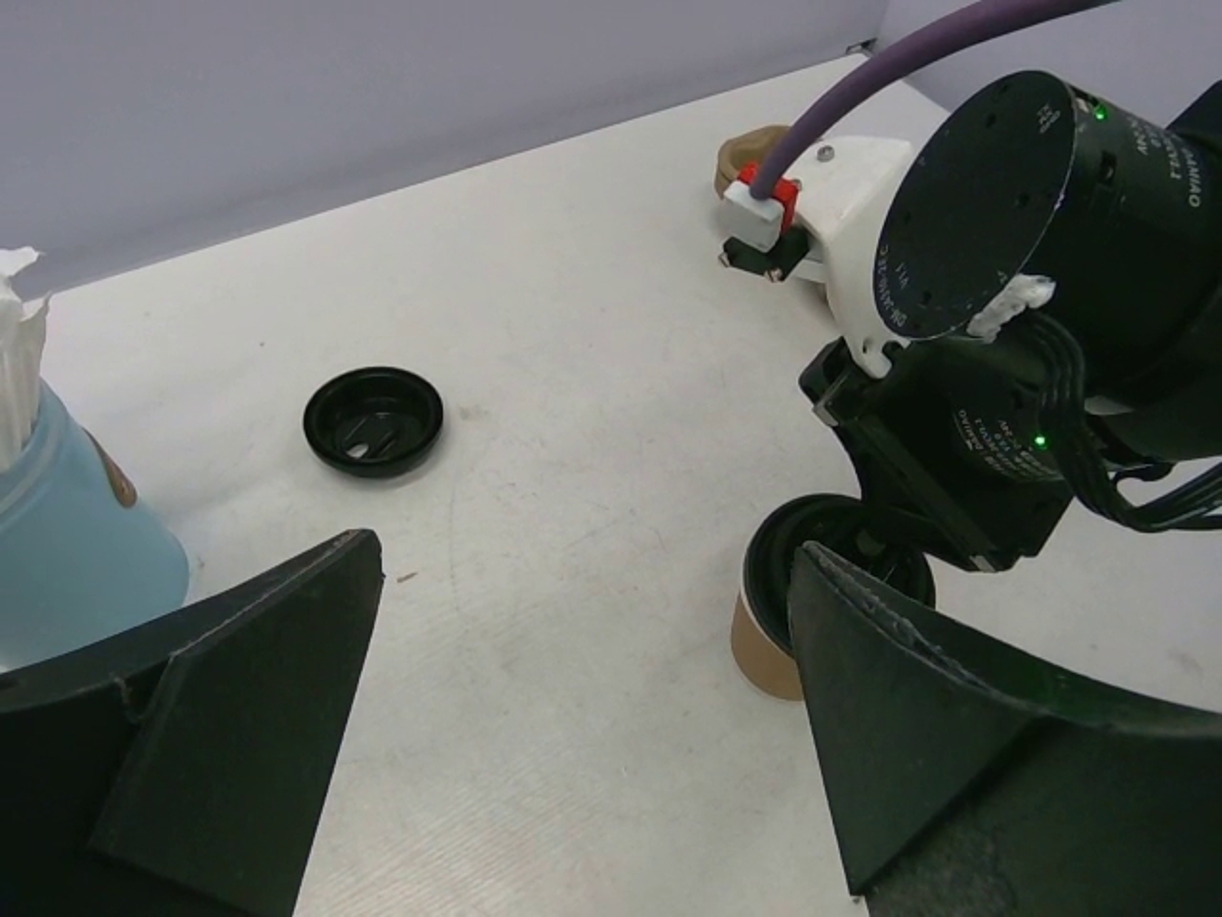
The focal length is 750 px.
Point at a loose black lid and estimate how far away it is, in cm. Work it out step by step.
Position in the image: (377, 423)
Edges: (302, 423), (443, 423)
Size in the image = 443 - 302 = 141 px
Real size: about 9.0 cm
Depth = focal length * real size / size in the image = 750 * 9.0 / 141 = 47.9 cm
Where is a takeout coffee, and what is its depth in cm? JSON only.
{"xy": [768, 652], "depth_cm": 37.7}
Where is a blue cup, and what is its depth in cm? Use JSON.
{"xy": [77, 554], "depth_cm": 34.7}
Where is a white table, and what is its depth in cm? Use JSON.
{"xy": [575, 287], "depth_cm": 60.3}
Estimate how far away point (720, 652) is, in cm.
43.8
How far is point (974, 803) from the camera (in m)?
0.073
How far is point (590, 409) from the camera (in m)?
0.533
